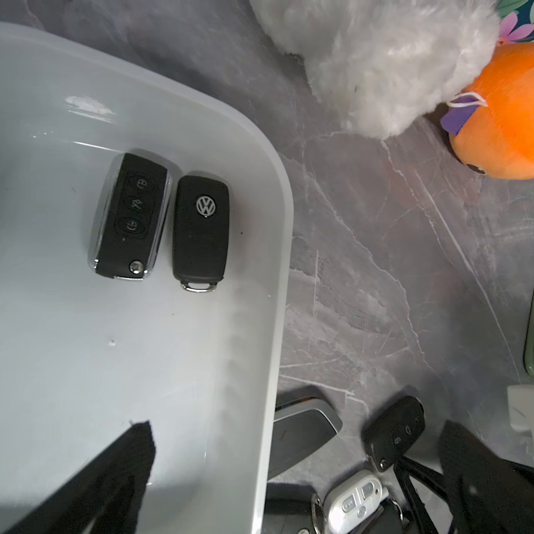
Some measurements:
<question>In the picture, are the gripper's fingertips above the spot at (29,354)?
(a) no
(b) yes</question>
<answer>a</answer>
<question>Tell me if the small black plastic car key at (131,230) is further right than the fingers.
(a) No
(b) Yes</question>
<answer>a</answer>
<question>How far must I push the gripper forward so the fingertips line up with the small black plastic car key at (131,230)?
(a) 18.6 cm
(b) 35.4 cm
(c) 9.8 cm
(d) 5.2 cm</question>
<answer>c</answer>
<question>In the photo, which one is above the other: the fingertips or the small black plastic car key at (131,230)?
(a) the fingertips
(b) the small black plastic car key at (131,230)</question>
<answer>b</answer>
